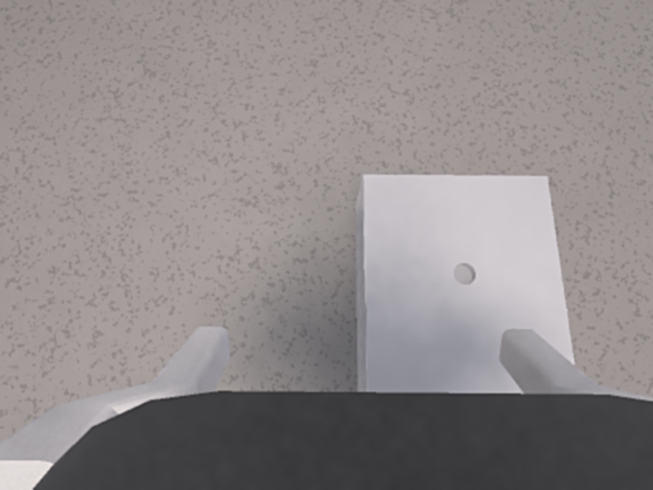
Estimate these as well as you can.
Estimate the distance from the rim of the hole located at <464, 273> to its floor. 6 mm
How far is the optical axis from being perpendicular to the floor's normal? 75 degrees
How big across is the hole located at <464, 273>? 11 mm
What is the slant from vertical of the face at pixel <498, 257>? 90 degrees
